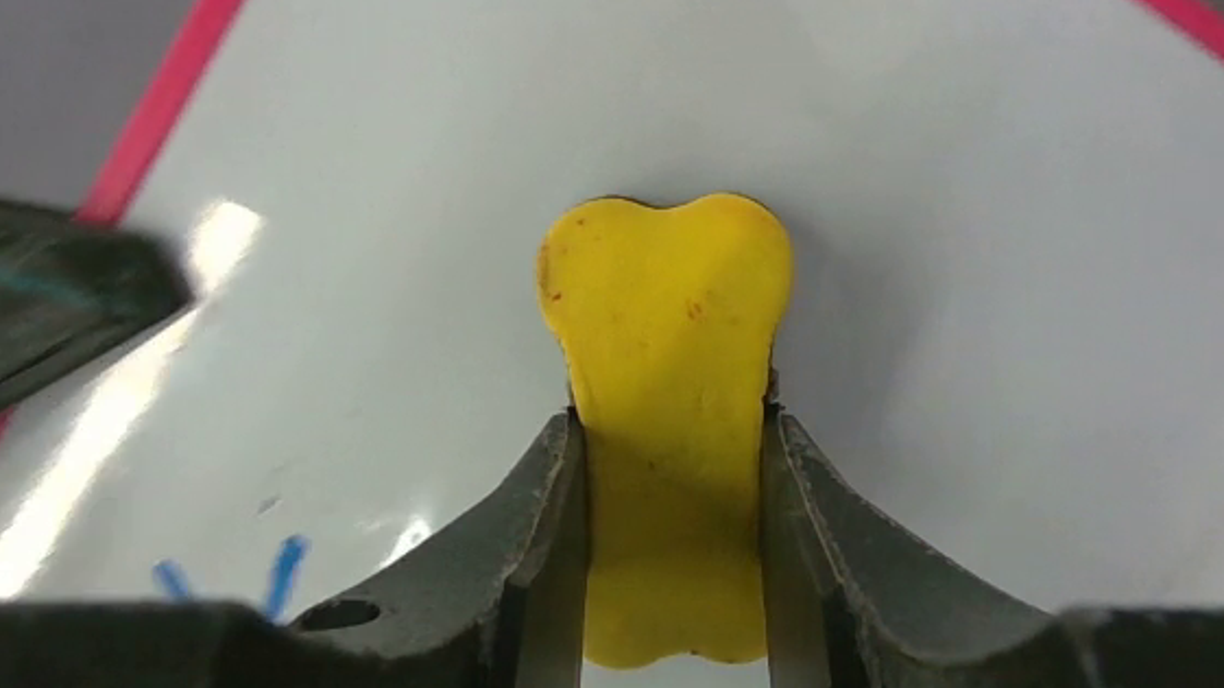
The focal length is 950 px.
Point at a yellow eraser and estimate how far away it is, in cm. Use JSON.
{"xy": [664, 280], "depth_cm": 13.4}
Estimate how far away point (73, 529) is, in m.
0.147
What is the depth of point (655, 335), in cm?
13.5
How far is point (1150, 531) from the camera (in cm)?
16.6
